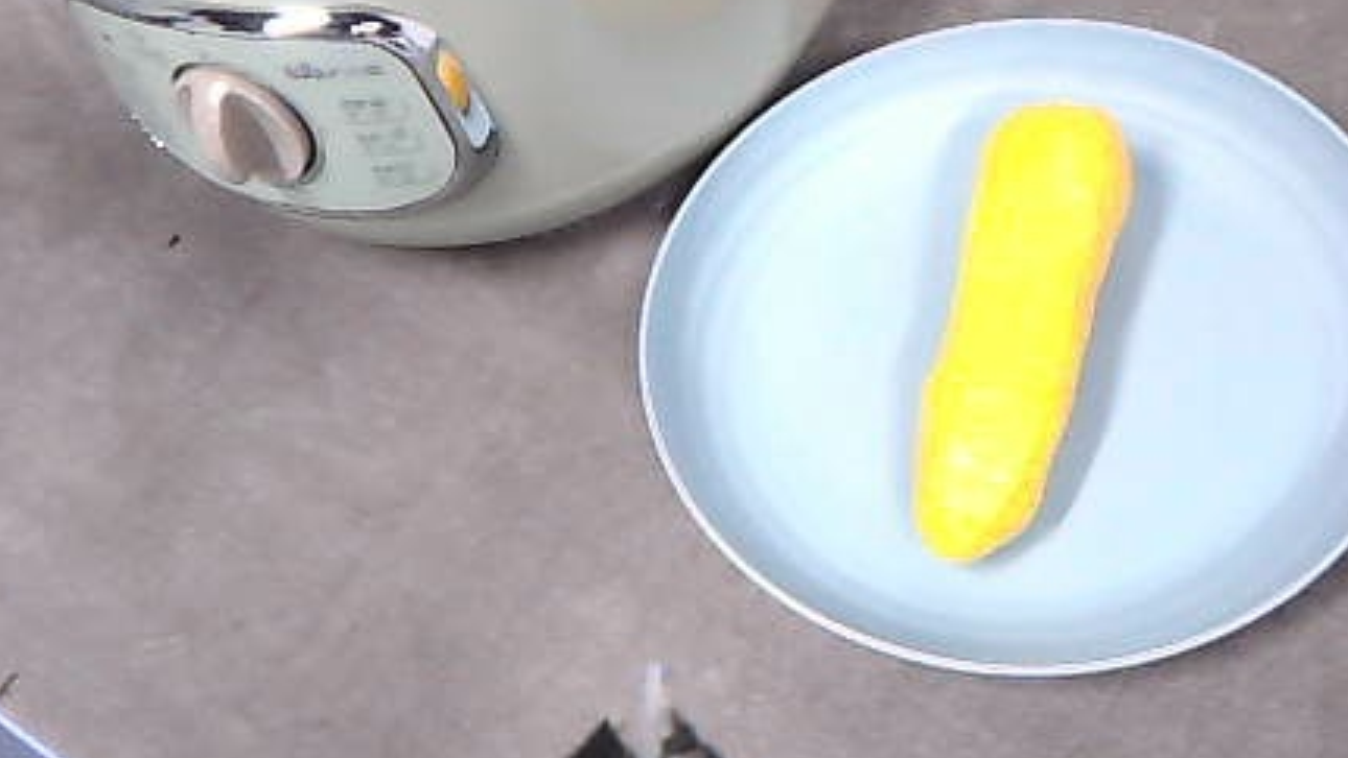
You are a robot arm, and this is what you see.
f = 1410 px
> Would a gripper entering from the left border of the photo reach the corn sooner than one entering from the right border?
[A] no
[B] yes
[A]
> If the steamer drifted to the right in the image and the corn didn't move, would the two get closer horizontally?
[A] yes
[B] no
[A]
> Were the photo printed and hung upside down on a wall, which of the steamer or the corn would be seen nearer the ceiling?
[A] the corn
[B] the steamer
[A]
